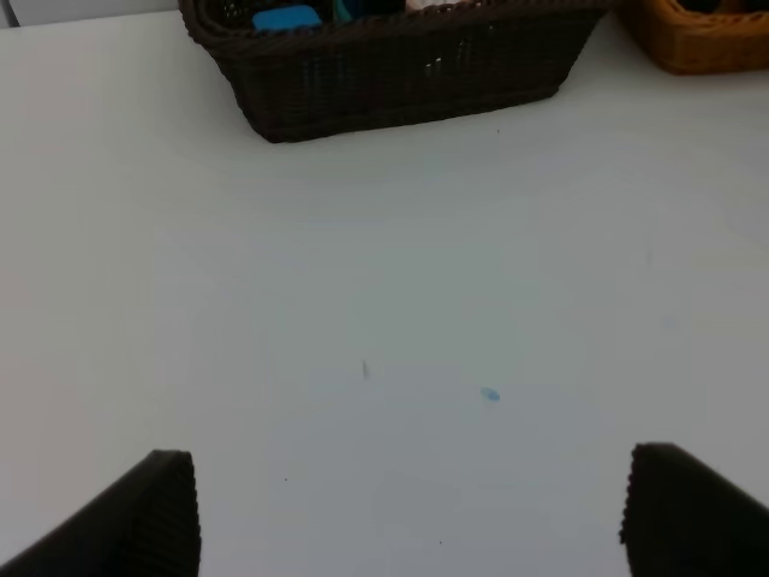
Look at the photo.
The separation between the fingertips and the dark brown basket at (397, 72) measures 42 centimeters.
